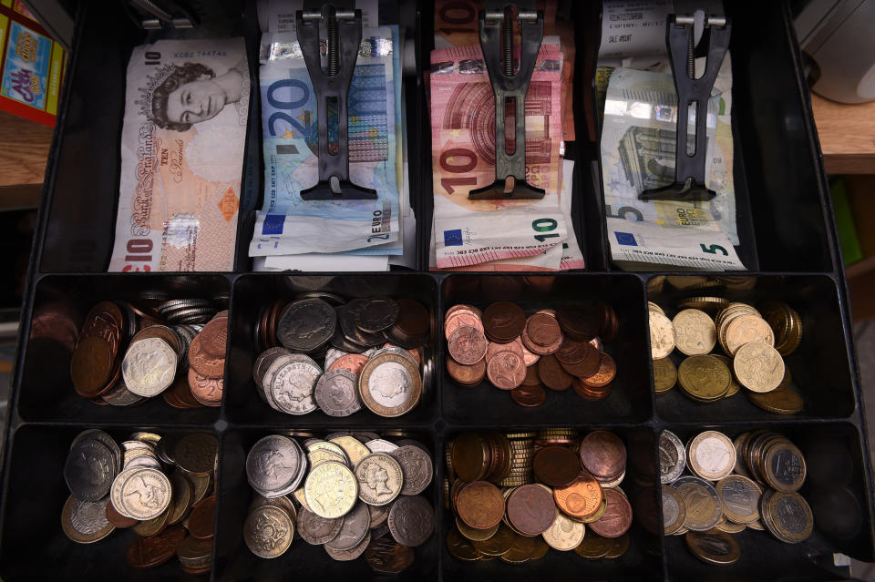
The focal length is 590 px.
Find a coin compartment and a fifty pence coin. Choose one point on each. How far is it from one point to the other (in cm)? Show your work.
Coin compartment: at (56, 357), depth ≈ 26.7 cm
Fifty pence coin: at (273, 464), depth ≈ 26.5 cm
Offset in the image plane ≈ 11.0 cm
Depth offset = 26.7 - 26.5 = 0.2 cm
Distance = sqrt(offset in the image plane^2 + depth offset^2) = sqrt(11.0^2 + 0.2^2) = 11.0 cm
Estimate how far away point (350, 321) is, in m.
0.280
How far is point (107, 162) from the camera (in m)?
0.302
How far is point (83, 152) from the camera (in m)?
0.287
